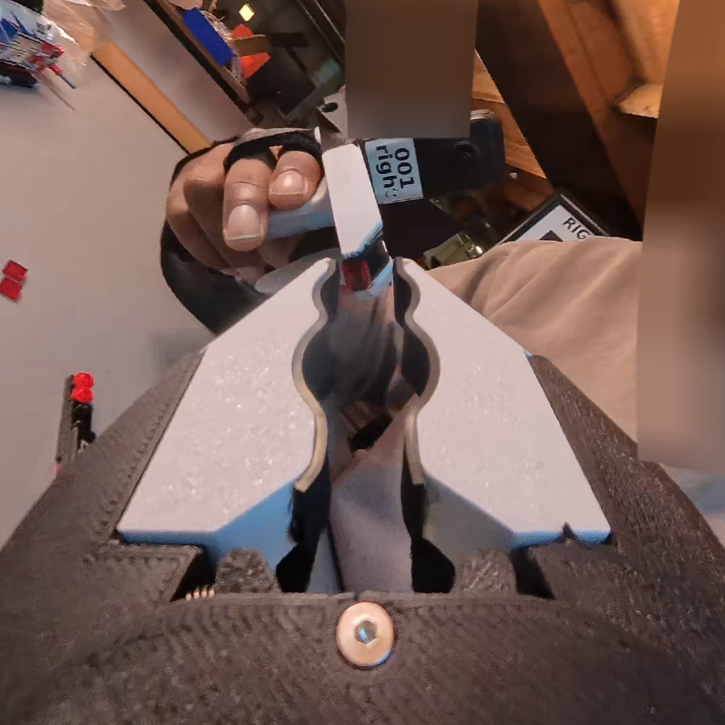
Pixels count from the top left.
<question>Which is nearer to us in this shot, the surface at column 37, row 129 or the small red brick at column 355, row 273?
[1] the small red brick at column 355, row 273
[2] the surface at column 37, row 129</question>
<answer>1</answer>
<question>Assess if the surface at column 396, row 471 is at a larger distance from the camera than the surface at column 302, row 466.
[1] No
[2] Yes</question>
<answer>2</answer>
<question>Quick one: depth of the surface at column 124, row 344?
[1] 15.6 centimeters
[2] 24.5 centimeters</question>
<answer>2</answer>
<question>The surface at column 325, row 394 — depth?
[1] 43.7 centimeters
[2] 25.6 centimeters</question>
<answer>1</answer>
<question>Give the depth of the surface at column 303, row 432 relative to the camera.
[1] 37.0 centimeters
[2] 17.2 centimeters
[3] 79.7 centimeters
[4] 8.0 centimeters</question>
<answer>4</answer>
